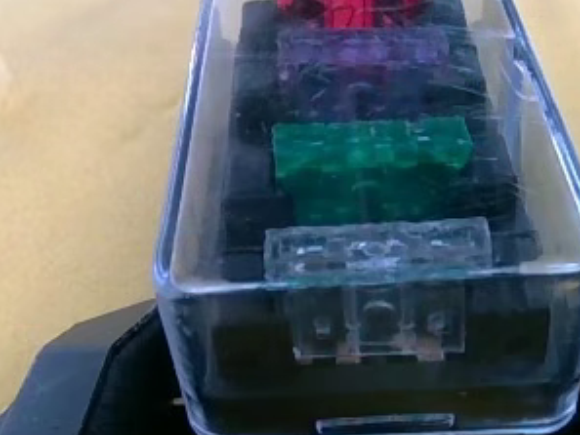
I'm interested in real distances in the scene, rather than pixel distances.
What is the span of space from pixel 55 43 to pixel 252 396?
0.13 m

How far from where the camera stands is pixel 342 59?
0.10 meters

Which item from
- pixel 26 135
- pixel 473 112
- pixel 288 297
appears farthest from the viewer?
pixel 26 135

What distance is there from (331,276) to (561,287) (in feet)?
0.07

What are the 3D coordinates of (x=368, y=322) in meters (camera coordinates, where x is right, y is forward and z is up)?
(0.007, 0.068, -0.009)

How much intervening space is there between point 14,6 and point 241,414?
0.16 metres

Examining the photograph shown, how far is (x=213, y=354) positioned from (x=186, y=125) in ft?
0.09

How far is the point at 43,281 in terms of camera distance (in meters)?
0.12

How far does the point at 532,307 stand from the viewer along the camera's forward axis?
68 mm

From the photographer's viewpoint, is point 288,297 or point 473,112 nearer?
point 288,297

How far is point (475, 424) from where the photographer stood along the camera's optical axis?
2.92 inches

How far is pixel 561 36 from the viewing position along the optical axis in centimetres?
17.2

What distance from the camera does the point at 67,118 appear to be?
0.521ft

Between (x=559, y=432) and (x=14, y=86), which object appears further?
(x=14, y=86)

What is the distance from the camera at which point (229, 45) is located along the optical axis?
0.10 m

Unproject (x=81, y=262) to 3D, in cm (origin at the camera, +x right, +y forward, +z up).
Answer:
(-3.4, 12.5, -0.7)

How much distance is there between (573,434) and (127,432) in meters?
0.05

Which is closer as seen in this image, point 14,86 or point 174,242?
point 174,242

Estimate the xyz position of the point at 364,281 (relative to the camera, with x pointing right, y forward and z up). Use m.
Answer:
(0.006, 0.066, -0.006)

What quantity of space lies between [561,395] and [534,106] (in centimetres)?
3.1

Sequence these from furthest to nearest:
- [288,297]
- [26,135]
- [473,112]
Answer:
1. [26,135]
2. [473,112]
3. [288,297]

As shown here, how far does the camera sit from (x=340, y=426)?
0.07 m

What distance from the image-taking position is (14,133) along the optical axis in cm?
15.7
